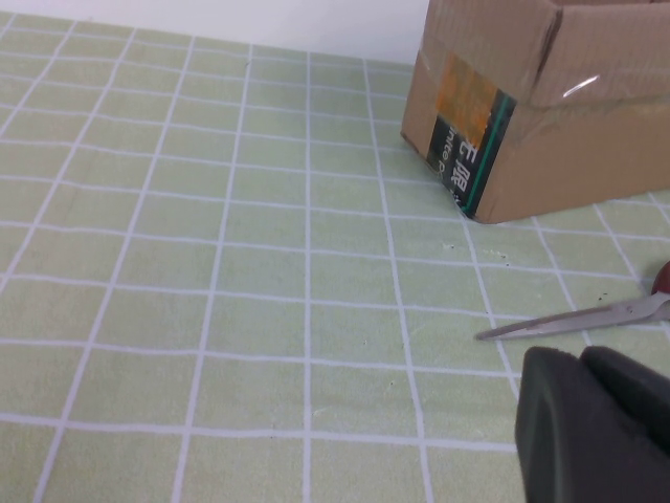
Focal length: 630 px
Input: the depth at the surface at (104,119)? Round it.
Output: around 0.42 m
Input: the depth at the surface at (437,389)? Round it.
Output: around 0.29 m
Input: the depth at the surface at (388,481)? Round it.
Output: around 0.25 m
Input: the depth at the surface at (163,169)? Round it.
Output: around 0.39 m
Input: the depth at the surface at (70,336)? Round it.
Output: around 0.28 m
Input: the depth at the surface at (331,33)? Round it.
Output: around 0.54 m
